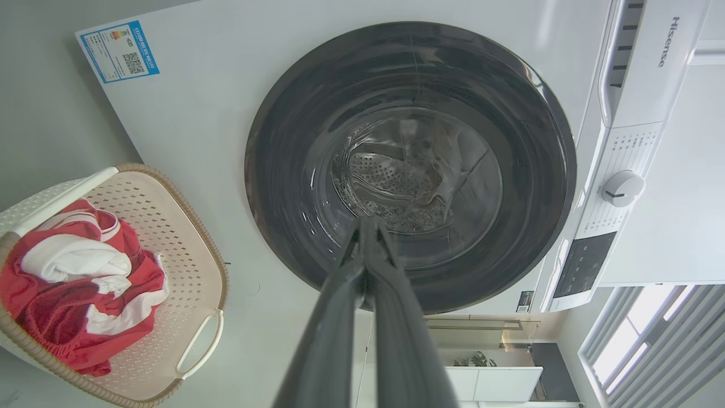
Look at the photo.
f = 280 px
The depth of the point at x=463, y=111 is 0.37 meters.
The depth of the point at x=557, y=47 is 0.33 meters.
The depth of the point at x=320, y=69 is 0.35 meters.
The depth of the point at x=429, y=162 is 0.44 meters.
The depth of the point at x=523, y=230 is 0.42 meters.
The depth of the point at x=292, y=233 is 0.49 meters.
